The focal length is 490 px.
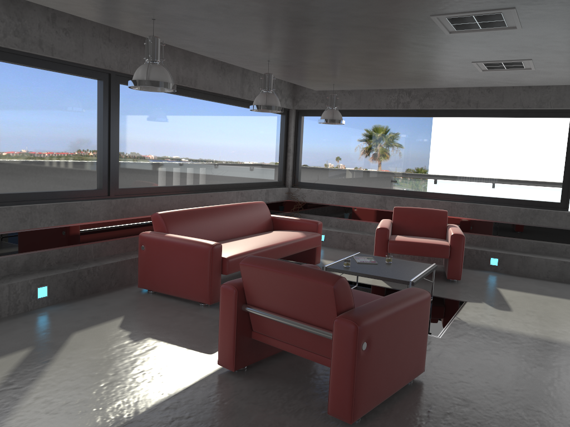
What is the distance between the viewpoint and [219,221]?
628cm

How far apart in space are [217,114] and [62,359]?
188 inches

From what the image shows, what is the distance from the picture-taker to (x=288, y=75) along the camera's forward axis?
6580mm

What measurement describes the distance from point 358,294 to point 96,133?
12.0 feet

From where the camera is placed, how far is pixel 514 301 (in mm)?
5853

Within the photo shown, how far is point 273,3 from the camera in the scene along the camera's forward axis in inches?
135

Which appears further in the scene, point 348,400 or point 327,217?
point 327,217

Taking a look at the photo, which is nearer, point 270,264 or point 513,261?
point 270,264

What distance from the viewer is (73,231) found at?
17.7 feet

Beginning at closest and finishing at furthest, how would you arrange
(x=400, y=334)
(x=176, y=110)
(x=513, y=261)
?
(x=400, y=334) → (x=176, y=110) → (x=513, y=261)

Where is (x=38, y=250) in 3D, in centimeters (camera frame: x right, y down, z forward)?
(-253, 38, 506)

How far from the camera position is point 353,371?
286cm

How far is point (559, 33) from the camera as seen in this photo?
3839mm

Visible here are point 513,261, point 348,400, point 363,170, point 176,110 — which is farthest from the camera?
point 363,170

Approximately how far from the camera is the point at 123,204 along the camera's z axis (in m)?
5.99

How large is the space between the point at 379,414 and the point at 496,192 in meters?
5.74

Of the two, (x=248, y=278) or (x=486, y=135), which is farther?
(x=486, y=135)

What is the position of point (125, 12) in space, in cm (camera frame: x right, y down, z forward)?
(-125, -158, 387)

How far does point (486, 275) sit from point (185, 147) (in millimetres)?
4716

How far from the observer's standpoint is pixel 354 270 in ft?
17.0

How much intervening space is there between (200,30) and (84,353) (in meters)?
2.85

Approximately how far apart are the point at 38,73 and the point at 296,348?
3880 mm

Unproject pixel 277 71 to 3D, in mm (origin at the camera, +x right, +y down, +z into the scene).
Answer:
(-95, -1807, 6271)
